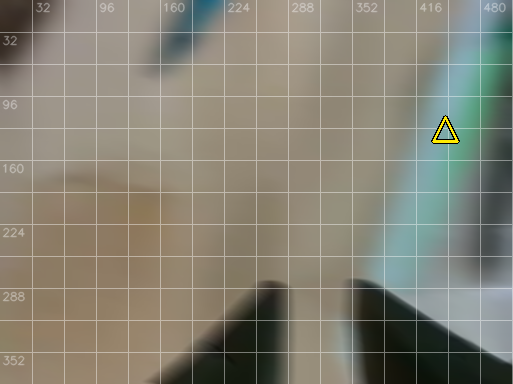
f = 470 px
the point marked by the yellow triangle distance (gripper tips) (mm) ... 119
